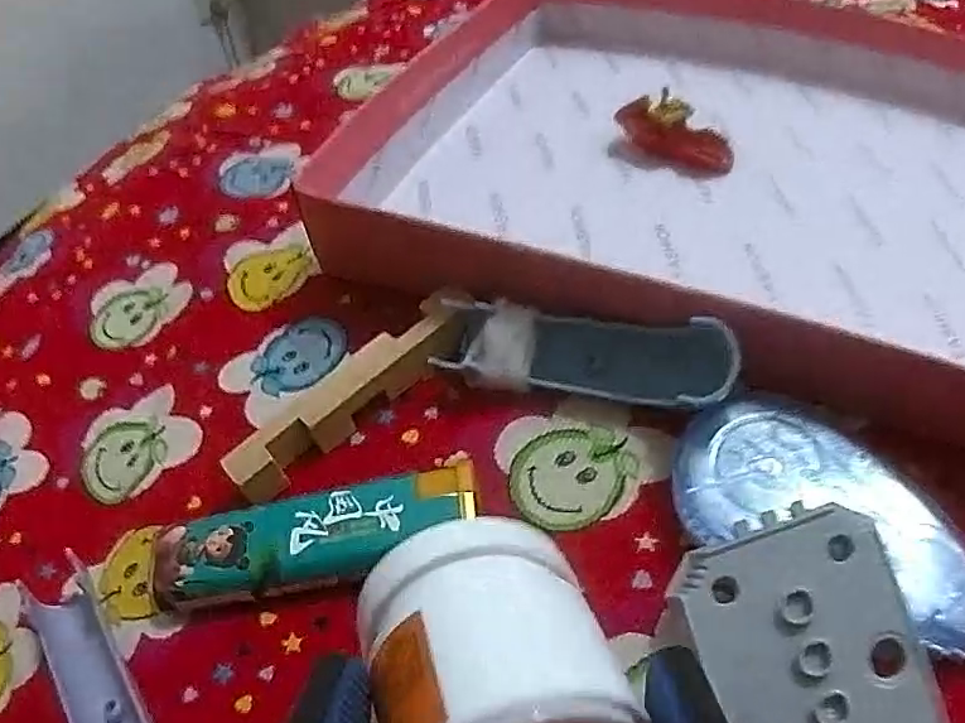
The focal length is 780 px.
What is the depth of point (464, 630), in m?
0.11
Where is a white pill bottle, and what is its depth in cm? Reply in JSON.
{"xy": [497, 683], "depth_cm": 10.4}
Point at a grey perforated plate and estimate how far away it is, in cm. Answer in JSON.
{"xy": [828, 656], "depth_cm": 12.9}
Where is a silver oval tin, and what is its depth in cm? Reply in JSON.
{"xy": [814, 492], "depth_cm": 15.1}
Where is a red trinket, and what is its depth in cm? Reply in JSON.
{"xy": [671, 130], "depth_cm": 23.0}
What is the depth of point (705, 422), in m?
0.16
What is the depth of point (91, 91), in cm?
113.1
